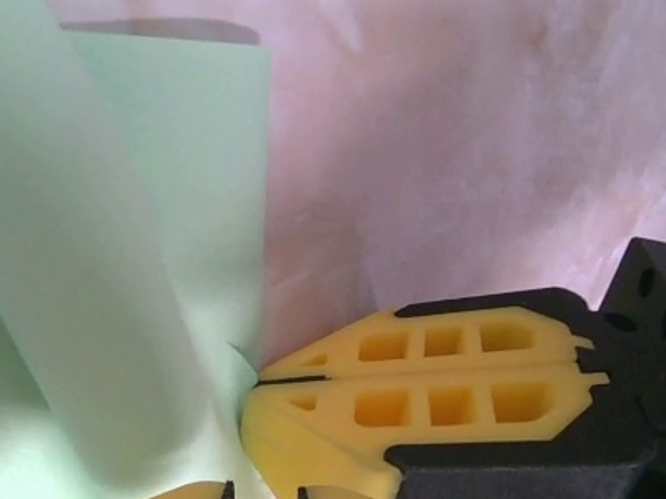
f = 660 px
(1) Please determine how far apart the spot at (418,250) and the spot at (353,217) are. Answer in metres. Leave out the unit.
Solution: 0.029
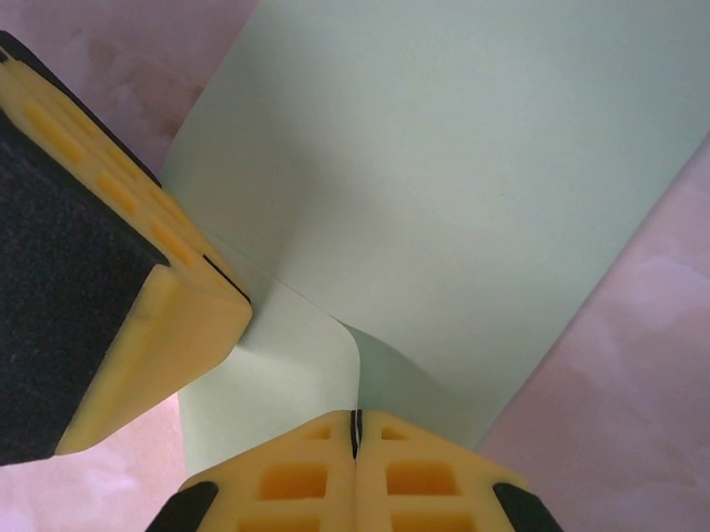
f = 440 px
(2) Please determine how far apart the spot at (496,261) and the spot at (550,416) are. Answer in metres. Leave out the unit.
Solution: 0.033
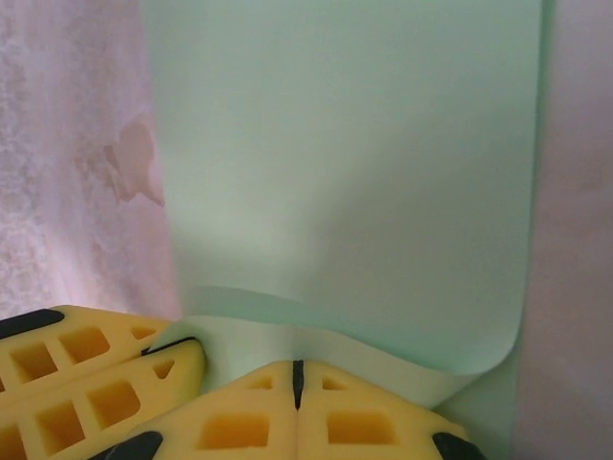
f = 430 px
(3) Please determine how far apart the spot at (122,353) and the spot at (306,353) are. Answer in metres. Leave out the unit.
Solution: 0.049
